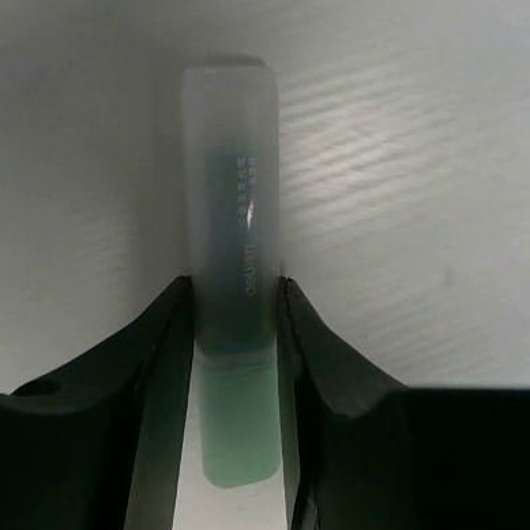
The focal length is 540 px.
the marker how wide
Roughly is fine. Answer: Around 23 mm.
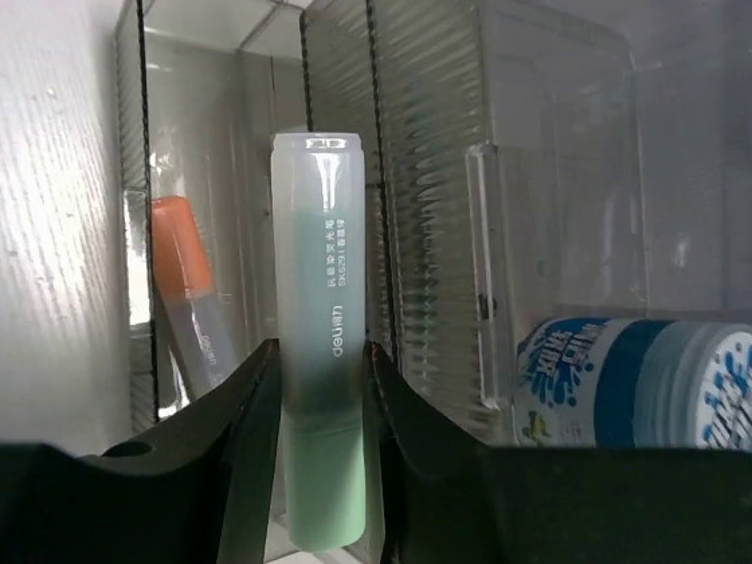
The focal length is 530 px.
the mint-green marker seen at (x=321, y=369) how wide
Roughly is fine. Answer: Around 23 mm.
